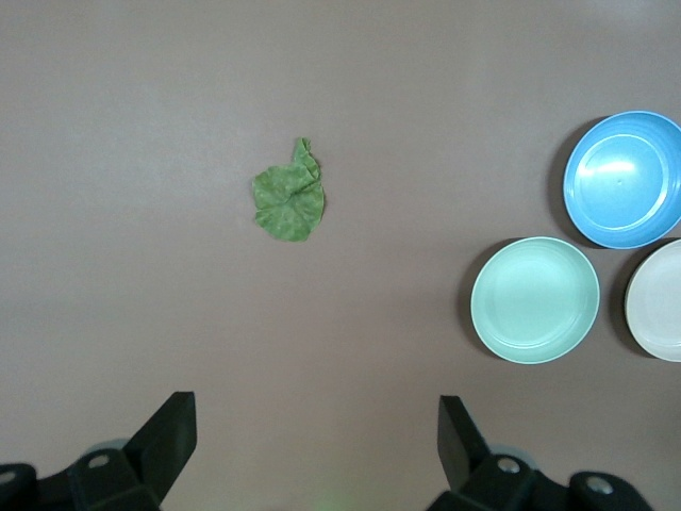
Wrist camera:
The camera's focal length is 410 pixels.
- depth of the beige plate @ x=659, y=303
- approximately 0.639 m
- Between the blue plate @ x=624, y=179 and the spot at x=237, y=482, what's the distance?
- approximately 0.769 m
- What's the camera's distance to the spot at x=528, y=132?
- approximately 0.605 m
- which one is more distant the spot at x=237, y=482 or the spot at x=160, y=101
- the spot at x=237, y=482
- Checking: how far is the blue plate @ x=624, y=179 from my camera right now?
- approximately 0.610 m
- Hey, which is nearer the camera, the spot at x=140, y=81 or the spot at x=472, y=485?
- the spot at x=472, y=485
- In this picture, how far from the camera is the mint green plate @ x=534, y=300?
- approximately 0.631 m
